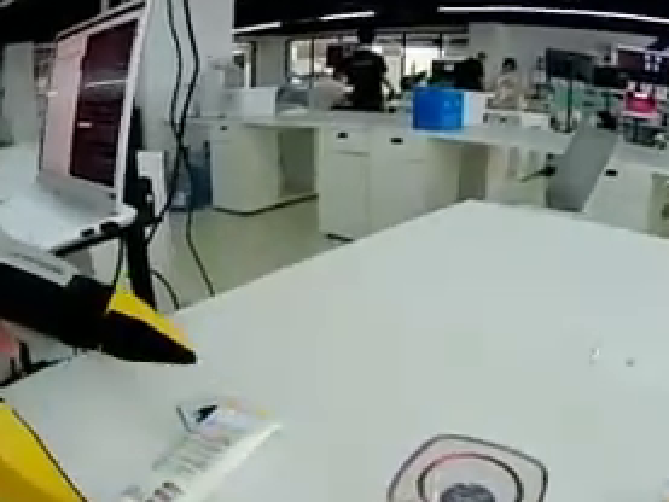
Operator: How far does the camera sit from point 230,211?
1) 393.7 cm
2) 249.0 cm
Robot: 1)
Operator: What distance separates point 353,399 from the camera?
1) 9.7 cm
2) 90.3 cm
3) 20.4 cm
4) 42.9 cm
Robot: 4)
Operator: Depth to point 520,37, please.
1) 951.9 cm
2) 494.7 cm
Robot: 2)
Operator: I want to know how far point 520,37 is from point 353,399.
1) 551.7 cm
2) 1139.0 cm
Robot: 1)
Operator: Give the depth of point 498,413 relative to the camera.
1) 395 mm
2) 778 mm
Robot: 1)
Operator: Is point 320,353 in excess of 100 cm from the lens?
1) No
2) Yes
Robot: 1)
